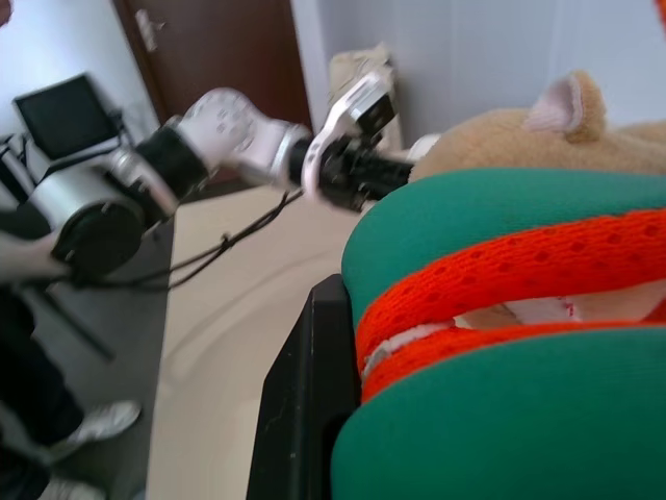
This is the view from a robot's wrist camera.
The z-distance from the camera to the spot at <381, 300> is 65 millimetres.
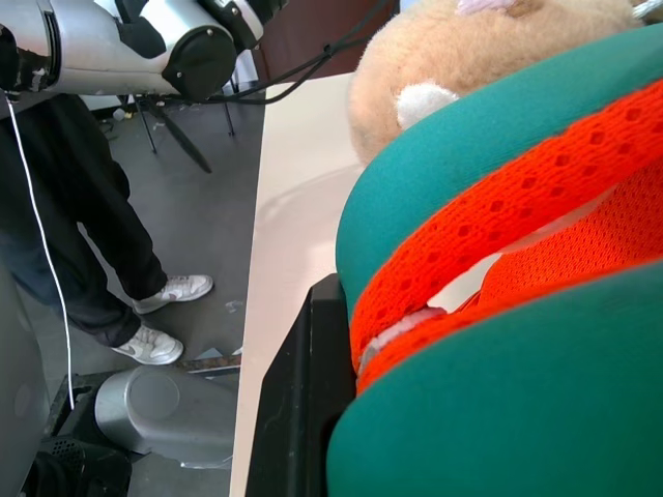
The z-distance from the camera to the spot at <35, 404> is 250 millimetres.
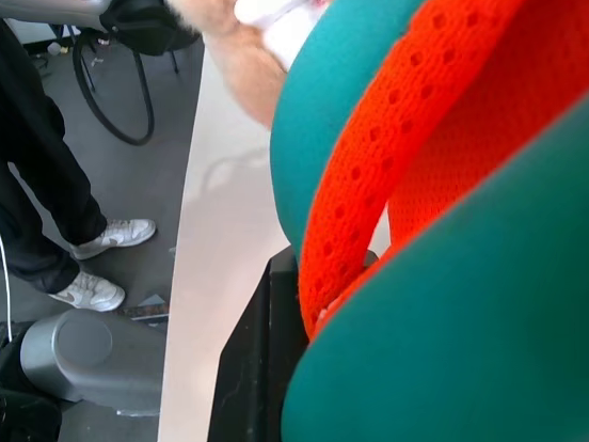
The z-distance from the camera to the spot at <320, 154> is 64 millimetres.
